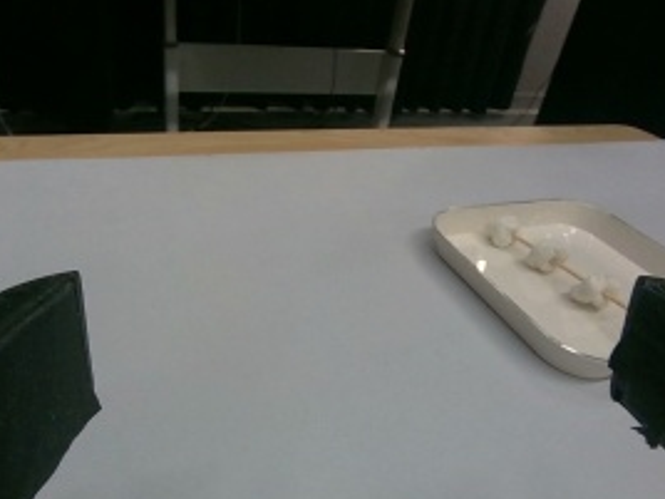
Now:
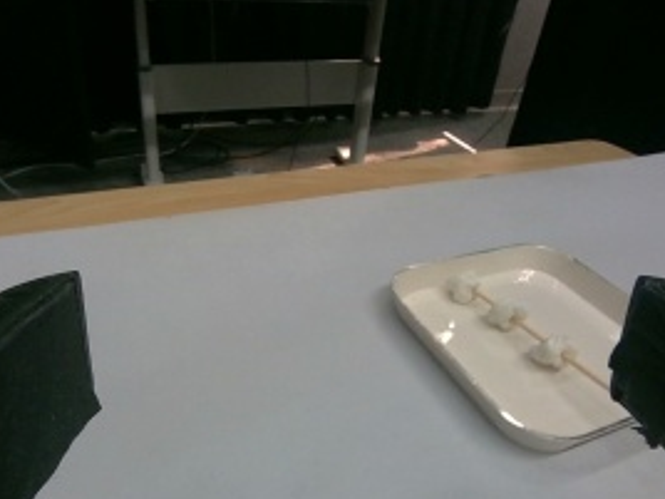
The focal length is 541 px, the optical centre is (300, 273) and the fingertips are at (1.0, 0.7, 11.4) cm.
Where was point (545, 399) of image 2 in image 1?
[586, 334]
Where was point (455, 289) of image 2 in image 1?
[494, 233]
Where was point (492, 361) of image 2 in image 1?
[533, 297]
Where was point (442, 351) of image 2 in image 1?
[487, 280]
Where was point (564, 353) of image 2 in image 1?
[605, 291]
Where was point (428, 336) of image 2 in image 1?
[472, 267]
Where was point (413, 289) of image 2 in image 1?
[452, 232]
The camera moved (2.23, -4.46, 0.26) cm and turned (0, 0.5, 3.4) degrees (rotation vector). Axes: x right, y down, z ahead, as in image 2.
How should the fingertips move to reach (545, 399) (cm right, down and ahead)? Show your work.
Same point in image 1: (586, 334)
Lens distortion: small
Corrected for the turn = (586, 334) rotated by (0, -0.5, -3.4) degrees = (583, 317)
Shift in y = 317 - 399 = -82 px
Pixels from centre = 317 - 273 = 44 px
Depth = (focal length × move down - pixels from centre × move ahead) / shift = (541 × (-4.46) - 44 × 0.26) / (-82) = (-2412.86 - 11.44) / (-82) = -2424.3 / (-82) = 29.6 cm
Right of the camera = (x - centre x) × depth / focal length = (545 - 300) × 29.6 / 541 = 13.4 cm
Down from the camera = (y - centre y) × depth / focal length = (399 - 273) × 29.6 / 541 = 6.9 cm
Offset = (right, down, depth) - fingertips = (13.4, 6.9, 29.6) - (1.0, 0.7, 11.4) = (12.4, 6.2, 18.2) cm
Between the fingers? no
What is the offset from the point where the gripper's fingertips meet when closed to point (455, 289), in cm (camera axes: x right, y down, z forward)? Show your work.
Same point in image 1: (494, 233)
Lens distortion: small
Corrected for the turn = (494, 233) rotated by (0, -0.5, -3.4) degrees = (486, 222)
Shift in y = 222 - 289 = -67 px
Pixels from centre = 222 - 273 = -51 px
Depth = (focal length × move down - pixels from centre × move ahead) / shift = (541 × (-4.46) - (-51) × 0.26) / (-67) = (-2412.86 - (-13.26)) / (-67) = -2399.6 / (-67) = 35.8 cm
Right of the camera = (x - centre x) × depth / focal length = (455 - 300) × 35.8 / 541 = 10.3 cm
Down from the camera = (y - centre y) × depth / focal length = (289 - 273) × 35.8 / 541 = 1.1 cm
Offset = (right, down, depth) - fingertips = (10.3, 1.1, 35.8) - (1.0, 0.7, 11.4) = (9.3, 0.4, 24.4) cm
Between the fingers? no
